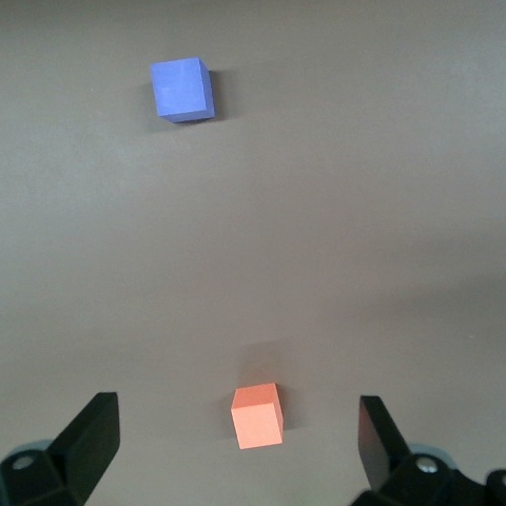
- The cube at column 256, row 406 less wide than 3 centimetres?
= No
